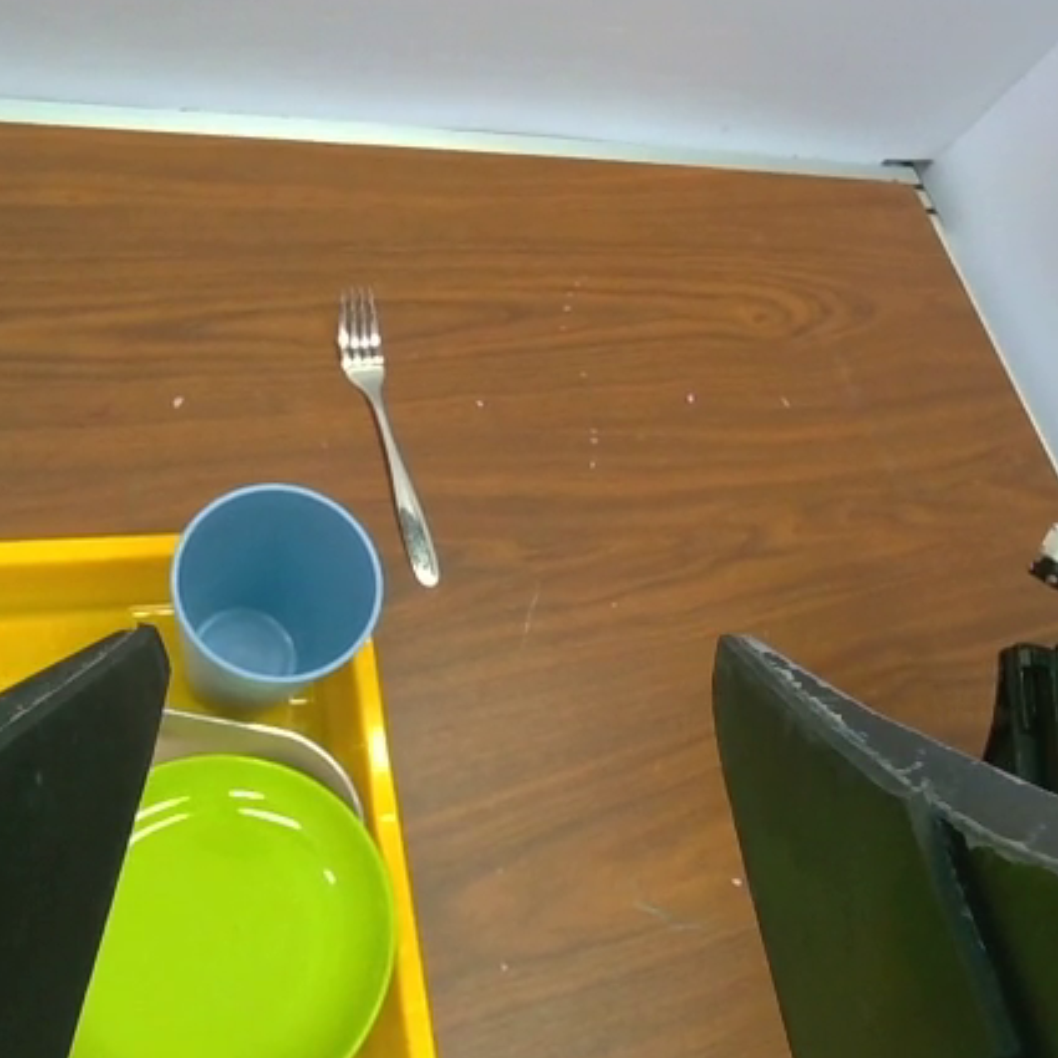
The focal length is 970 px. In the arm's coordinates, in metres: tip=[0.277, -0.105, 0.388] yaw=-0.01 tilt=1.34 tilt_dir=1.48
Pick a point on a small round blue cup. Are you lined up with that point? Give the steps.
Small round blue cup: at (277, 581)
Going straight down, the gripper lands at: (223, 877)
Offset right in the picture ≈ 0.012 m
Offset up in the picture ≈ 0.142 m
Picture right, in the arm's axes = (cos(yaw), sin(yaw)) = (cos(-0.01), sin(-0.01)) = (1.000, -0.010)
Picture up, in the arm's axes = (-sin(yaw), cos(yaw)) = (0.010, 1.000)
Move = offset right · picture right + offset up · picture up = 0.012 · (1.000, -0.010) + 0.142 · (0.010, 1.000) = (0.013, 0.142) m
New position = tip + move = (0.277, -0.105) + (0.013, 0.142) = (0.290, 0.037) m
Length of the move = √(0.013² + 0.142²) = 0.143 m
Lined up (within 0.02 m)? 0.143 ≥ 0.02, so no
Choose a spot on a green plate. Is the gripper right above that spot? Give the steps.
Green plate: at (250, 942)
Going straight down, the gripper lands at: (223, 877)
Offset right in the picture ≈ 0.014 m
Offset up in the picture ≈ -0.025 m
Picture right, in the arm's axes = (cos(yaw), sin(yaw)) = (cos(-0.01), sin(-0.01)) = (1.000, -0.010)
Picture up, in the arm's axes = (-sin(yaw), cos(yaw)) = (0.010, 1.000)
Move = offset right · picture right + offset up · picture up = 0.014 · (1.000, -0.010) + (-0.025) · (0.010, 1.000) = (0.014, -0.025) m
New position = tip + move = (0.277, -0.105) + (0.014, -0.025) = (0.291, -0.130) m
Length of the move = √(0.014² + (-0.025)²) = 0.029 m
Lined up (within 0.02 m)? 0.029 ≥ 0.02, so no
